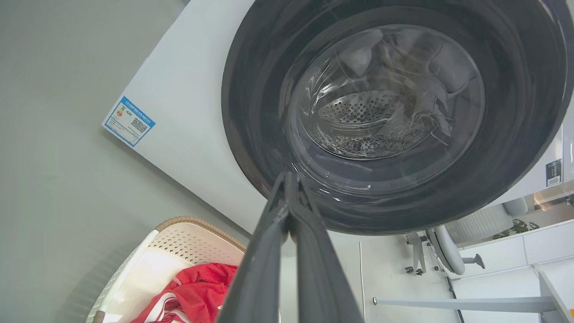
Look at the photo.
[request] closer one? point [236, 233] / the basket located at [188, 237]
Options: point [236, 233] | the basket located at [188, 237]
[reply] the basket located at [188, 237]
[request] need distance point [181, 251] to the basket located at [188, 237]
Options: 3 cm | 1 cm | 6 cm
[reply] 6 cm
[request] Distance from camera to point [181, 251]: does it exceed 76 cm?
Options: Yes | No
[reply] No
[request] Taking 35 cm as the threshold, is point [152, 155] beyond it from the camera?
Options: Yes | No
[reply] Yes
[request] Along the viewing direction, how far away is point [56, 182]?
Options: 75 cm | 35 cm
[reply] 35 cm
[request] Along the viewing direction, how far away is point [132, 273]?
Options: 38 cm | 21 cm | 6 cm | 11 cm
[reply] 38 cm
[request] What's the camera depth reading for point [375, 85]?
Options: 72 cm | 33 cm | 49 cm | 106 cm
[reply] 33 cm
